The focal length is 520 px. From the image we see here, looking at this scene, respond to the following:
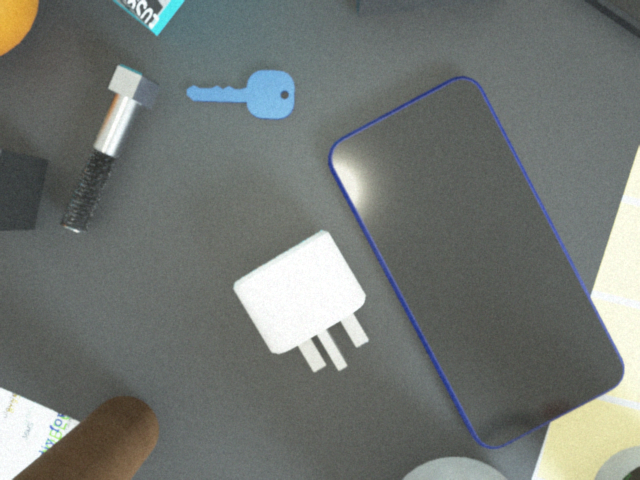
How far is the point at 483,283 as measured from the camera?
0.754ft

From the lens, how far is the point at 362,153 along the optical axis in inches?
8.98

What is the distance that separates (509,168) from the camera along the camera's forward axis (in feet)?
0.749

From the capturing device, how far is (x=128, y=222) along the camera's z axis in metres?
0.238

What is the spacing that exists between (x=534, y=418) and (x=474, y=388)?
3.0 cm

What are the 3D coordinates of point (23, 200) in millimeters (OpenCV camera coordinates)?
(-128, -17, 223)

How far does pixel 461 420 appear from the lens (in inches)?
9.47

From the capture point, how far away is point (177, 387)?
0.789ft

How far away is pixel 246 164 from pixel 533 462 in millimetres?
192

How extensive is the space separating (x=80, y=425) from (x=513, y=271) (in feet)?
0.632

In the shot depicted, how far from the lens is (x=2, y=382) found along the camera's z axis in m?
0.241

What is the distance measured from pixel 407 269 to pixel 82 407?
0.535ft

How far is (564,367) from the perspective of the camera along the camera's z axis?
23.1 centimetres

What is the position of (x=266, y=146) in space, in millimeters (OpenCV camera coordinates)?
(-24, -43, 236)
